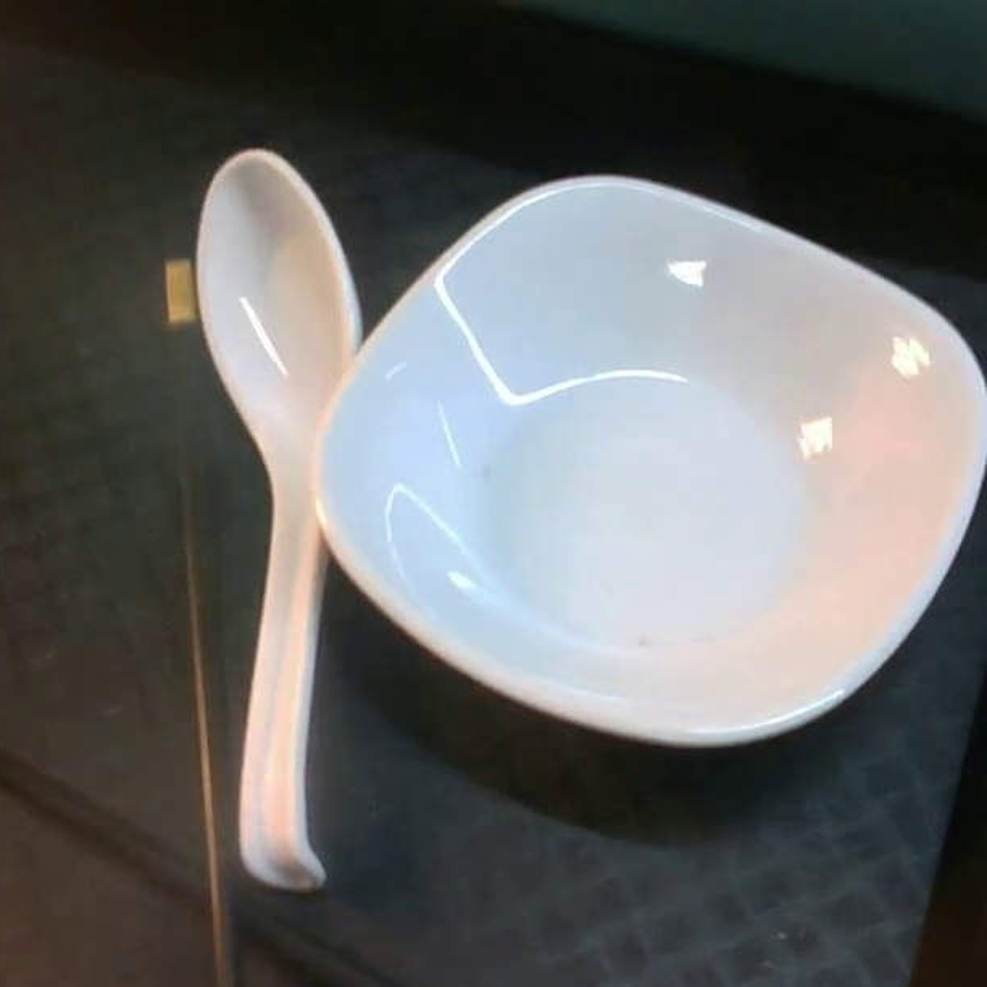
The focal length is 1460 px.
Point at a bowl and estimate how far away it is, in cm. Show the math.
Position in the image: (655, 445)
Opposite edges: (377, 328), (926, 602)
Apparent size = sqrt((926 - 377)^2 + (602 - 328)^2) = 614 px
True size ≈ 14.0 cm
Depth = focal length * true size / apparent size = 1460 * 14.0 / 614 = 33.3 cm
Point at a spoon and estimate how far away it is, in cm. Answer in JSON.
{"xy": [283, 328], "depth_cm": 36.8}
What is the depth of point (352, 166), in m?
0.421
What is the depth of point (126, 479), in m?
0.354
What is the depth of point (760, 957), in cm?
30.1
